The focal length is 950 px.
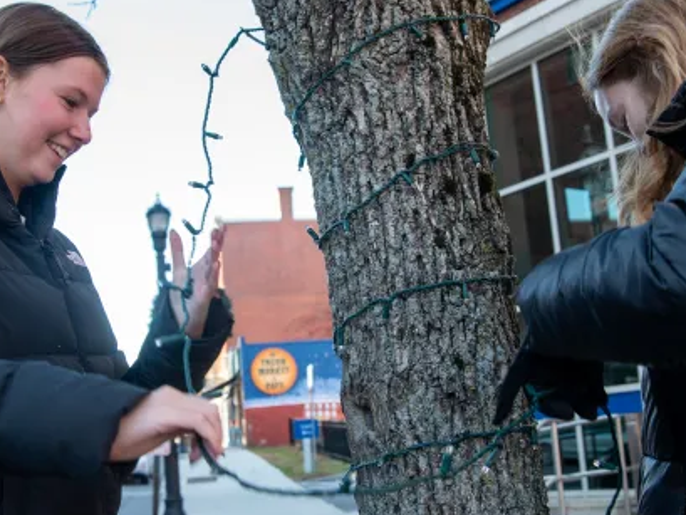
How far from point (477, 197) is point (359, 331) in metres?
0.39

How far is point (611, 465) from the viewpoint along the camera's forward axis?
201 centimetres

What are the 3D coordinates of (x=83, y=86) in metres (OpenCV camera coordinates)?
(-0.53, -0.35, 1.90)

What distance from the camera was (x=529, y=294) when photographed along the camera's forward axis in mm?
1305

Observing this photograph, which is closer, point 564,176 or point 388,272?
point 388,272

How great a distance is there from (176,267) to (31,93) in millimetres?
508

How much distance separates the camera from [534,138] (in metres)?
10.0

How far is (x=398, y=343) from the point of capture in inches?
76.7

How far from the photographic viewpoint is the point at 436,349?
1.92 meters

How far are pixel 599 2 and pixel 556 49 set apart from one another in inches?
33.7

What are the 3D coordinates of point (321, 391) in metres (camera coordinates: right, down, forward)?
(-0.57, 3.47, 24.76)

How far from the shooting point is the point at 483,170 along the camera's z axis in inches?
82.8

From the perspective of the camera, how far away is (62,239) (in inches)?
86.2

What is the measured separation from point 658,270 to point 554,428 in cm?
838

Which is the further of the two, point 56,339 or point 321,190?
point 321,190

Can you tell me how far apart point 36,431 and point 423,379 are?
0.93 metres

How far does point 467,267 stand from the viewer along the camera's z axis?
198 cm

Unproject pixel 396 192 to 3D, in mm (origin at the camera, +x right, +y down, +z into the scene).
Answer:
(113, -138, 2008)

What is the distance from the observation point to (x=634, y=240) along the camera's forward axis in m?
1.21

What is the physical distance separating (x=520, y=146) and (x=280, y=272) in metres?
45.7

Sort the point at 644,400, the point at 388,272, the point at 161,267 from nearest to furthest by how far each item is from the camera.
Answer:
the point at 644,400, the point at 388,272, the point at 161,267

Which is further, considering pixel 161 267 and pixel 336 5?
pixel 161 267

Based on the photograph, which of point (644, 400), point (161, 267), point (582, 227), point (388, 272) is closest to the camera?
point (644, 400)
